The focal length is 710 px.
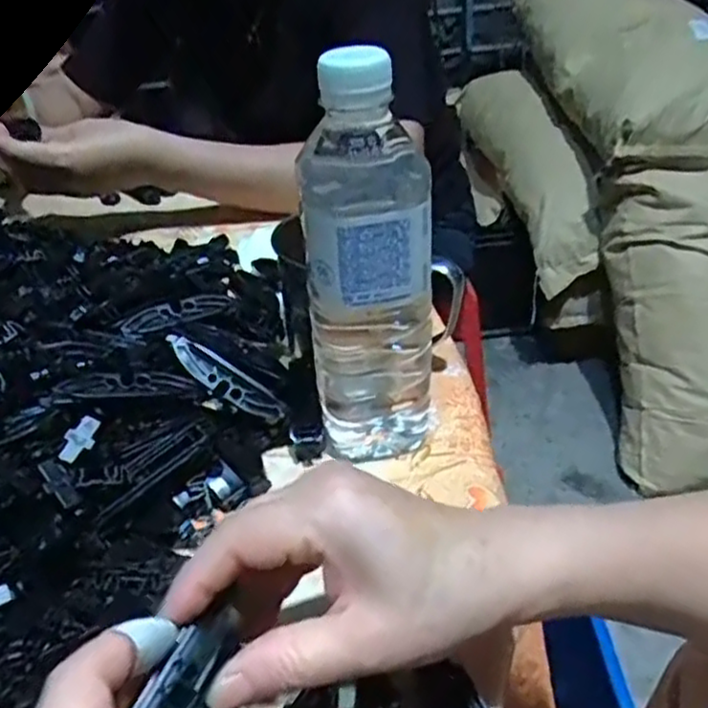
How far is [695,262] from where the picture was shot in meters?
1.316

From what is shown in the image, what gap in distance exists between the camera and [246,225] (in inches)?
25.74

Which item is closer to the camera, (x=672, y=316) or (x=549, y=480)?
(x=672, y=316)

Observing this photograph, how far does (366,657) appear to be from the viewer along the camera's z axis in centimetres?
22.3

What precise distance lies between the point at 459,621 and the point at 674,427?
4.103 feet

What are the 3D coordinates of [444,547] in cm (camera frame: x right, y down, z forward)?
(3.0, 6.4, 23.4)

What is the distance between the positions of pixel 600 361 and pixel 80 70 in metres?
1.296

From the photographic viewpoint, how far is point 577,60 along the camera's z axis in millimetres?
1445

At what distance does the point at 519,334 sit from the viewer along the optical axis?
72.46 inches

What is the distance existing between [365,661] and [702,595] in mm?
138

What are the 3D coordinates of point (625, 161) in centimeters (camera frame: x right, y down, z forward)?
(52.6, -37.4, 137.3)

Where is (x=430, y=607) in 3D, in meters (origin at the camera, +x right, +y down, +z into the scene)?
(0.024, 0.080, 0.224)

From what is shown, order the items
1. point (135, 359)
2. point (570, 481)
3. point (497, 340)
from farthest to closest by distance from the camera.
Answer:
point (497, 340) → point (570, 481) → point (135, 359)

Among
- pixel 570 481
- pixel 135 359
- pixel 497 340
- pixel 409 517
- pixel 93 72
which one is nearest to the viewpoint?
pixel 409 517

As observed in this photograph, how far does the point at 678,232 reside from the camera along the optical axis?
1332 mm

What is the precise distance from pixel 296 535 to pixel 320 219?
15.0cm

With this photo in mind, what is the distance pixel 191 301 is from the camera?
455 millimetres

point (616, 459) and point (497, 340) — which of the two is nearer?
point (616, 459)

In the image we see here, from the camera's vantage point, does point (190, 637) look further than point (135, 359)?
No

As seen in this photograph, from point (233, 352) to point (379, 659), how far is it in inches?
9.66

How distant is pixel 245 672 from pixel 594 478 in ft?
4.457

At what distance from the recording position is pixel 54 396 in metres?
0.361

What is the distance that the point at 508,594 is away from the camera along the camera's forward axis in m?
0.232
